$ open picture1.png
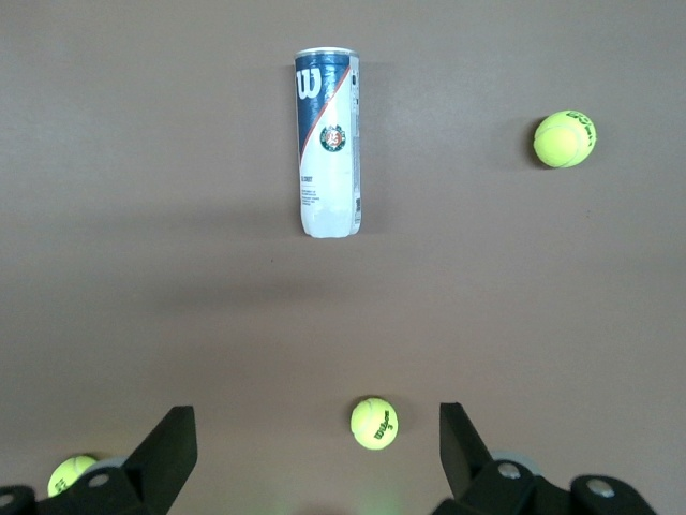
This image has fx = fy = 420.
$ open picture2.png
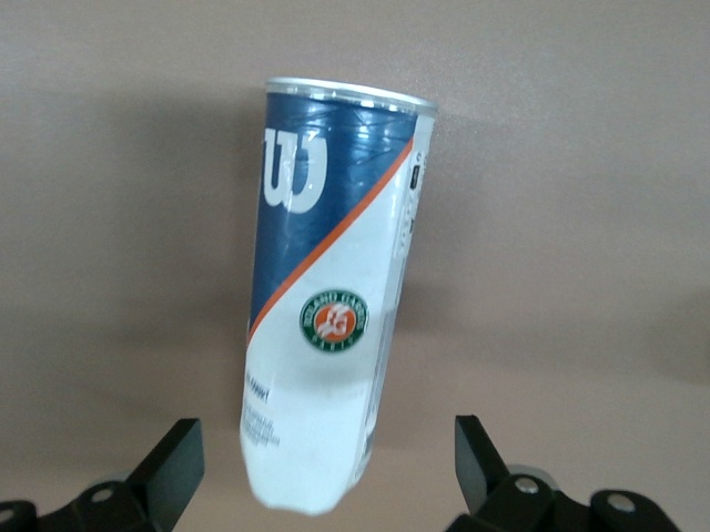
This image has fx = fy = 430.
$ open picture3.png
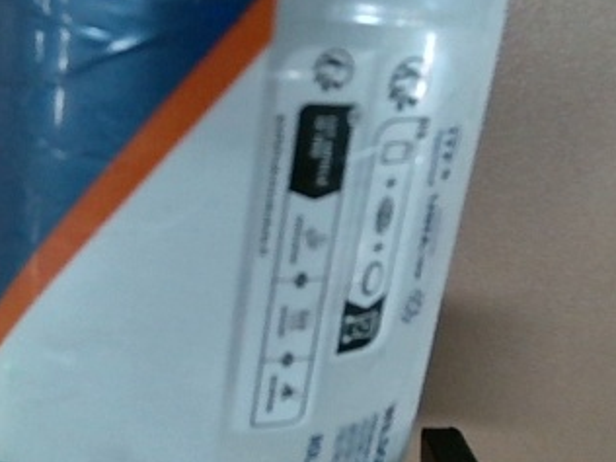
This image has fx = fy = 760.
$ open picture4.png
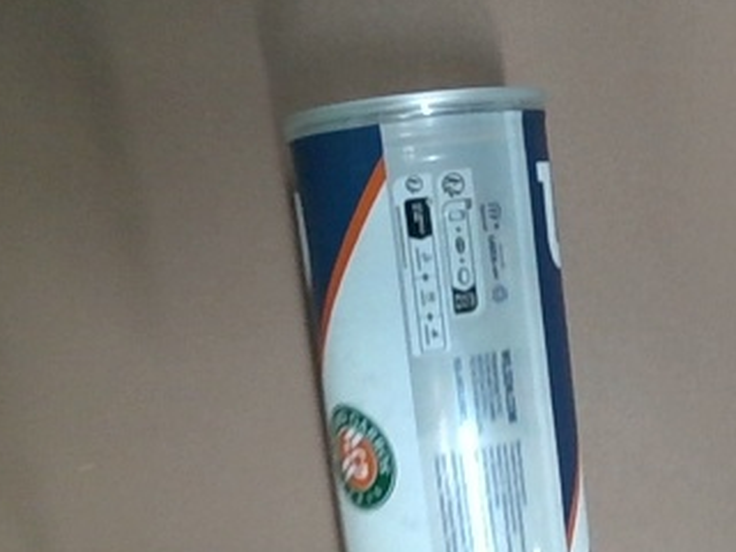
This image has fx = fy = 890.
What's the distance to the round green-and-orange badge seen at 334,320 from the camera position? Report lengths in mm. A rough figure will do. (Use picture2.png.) About 185 mm.
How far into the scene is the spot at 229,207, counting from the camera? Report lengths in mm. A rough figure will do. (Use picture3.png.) About 88 mm.
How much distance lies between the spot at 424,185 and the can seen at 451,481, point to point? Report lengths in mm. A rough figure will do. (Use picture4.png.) About 82 mm.
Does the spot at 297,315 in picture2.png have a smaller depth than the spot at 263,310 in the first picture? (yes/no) Yes.
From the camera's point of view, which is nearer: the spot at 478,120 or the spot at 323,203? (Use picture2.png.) The spot at 323,203.
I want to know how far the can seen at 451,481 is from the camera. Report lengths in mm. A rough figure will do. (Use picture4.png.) About 245 mm.
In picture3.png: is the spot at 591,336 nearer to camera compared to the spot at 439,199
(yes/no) No.
